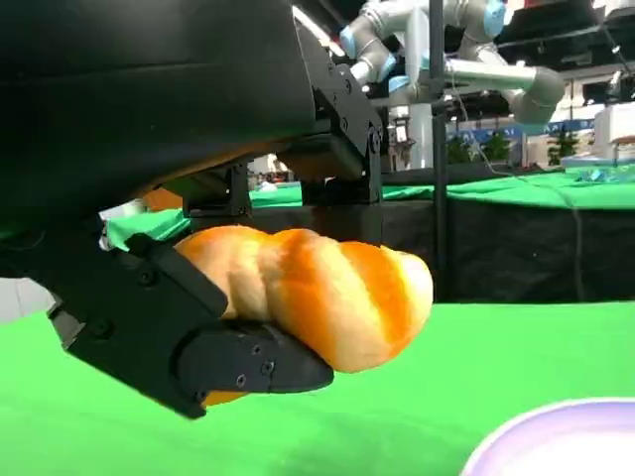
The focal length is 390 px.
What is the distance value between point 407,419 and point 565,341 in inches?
6.59

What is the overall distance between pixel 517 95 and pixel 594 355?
1.220 m

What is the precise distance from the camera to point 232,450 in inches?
9.04

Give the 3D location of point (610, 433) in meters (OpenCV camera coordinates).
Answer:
(0.142, 0.096, 0.190)

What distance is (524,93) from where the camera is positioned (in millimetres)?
1254

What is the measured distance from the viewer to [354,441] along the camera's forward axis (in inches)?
8.90

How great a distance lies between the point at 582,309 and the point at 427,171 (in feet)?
2.620

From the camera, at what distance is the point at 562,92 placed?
120.6cm

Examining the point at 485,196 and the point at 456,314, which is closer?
the point at 456,314

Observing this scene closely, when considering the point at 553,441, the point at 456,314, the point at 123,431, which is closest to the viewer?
the point at 553,441

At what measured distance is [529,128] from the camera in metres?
1.345

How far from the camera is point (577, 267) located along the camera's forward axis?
68.4cm

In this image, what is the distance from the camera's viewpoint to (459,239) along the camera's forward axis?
73.3 centimetres

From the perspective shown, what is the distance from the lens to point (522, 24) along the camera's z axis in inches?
198.41

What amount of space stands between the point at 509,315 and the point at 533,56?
5945 millimetres

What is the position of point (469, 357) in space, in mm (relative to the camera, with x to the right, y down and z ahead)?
(117, 95, 310)

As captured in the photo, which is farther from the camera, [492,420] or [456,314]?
[456,314]
